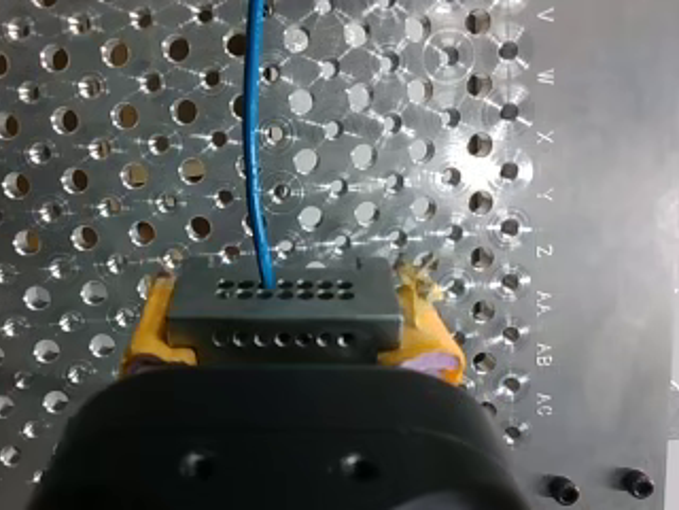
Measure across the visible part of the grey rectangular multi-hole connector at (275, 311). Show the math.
Real span ≈ 4.2 cm
Edges: (170, 311), (399, 311)
Apparent span = 399 - 170 = 229 px
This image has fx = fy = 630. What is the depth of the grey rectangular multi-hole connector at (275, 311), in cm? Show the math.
Depth = focal length * real span / apparent span = 630 * 4.2 / 229 = 11.6 cm
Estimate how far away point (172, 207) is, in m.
0.225
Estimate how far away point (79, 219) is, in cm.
22.4
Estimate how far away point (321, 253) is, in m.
0.231
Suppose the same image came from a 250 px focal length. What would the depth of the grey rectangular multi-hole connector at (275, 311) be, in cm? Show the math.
Depth = focal length * real span / apparent span = 250 * 4.2 / 229 = 4.6 cm
